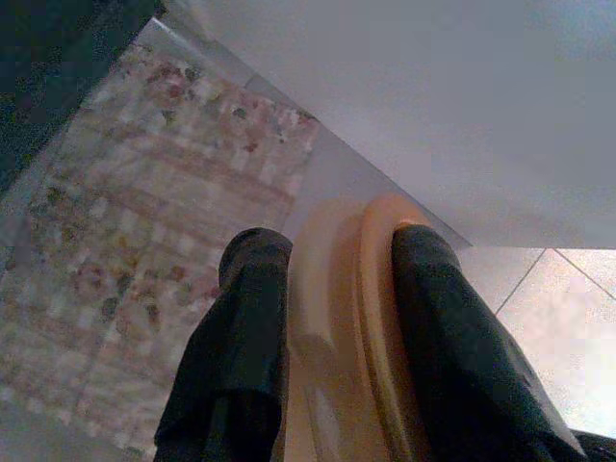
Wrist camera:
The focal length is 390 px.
Depth reading at the orange container at pixel x=337, y=317 (cm)? Return JSON. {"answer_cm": 6.7}
Find the distance between the surface at x=351, y=19 and the camera. In cm, please. Return JSON. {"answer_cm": 35.0}
Is it the case that the surface at x=286, y=347 lies farther from the camera than the surface at x=311, y=128? Return JSON. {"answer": false}
What's the z-distance of the surface at x=570, y=367 from the camera (cm)? Return JSON. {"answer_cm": 67.7}
Measure the straight-line distance from the surface at x=570, y=367 to the orange container at pixel x=337, y=317. In cm, please. Return JSON. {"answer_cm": 79.0}
Compared with the surface at x=534, y=165, is the surface at x=409, y=335 farther from the camera? Return JSON. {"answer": false}
distance from camera to the surface at x=458, y=160 (cm)? Return JSON. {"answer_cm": 44.1}
